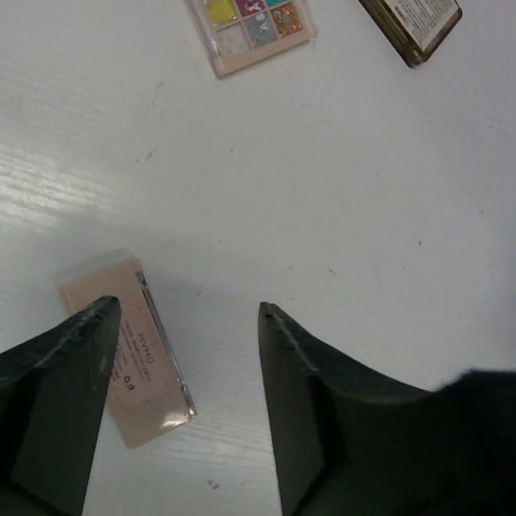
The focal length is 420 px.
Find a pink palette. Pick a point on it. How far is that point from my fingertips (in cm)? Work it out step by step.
Where the fingertips would meet: at (186, 309), depth ≈ 14.9 cm
Pink palette: at (129, 360), depth ≈ 24.3 cm
Ahead = object depth − fingertip depth = 24.3 − 14.9 = 9.4 cm
Right of the fingertips ≈ -3.6 cm
Down from the fingertips ≈ 4.0 cm
Straight-line distance = √(ahead² + right² + down²) = √(9.4² + (-3.6)² + 4.0²) = 10.8 cm
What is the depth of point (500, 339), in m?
0.342
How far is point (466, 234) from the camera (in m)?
0.322
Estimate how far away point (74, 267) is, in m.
0.237
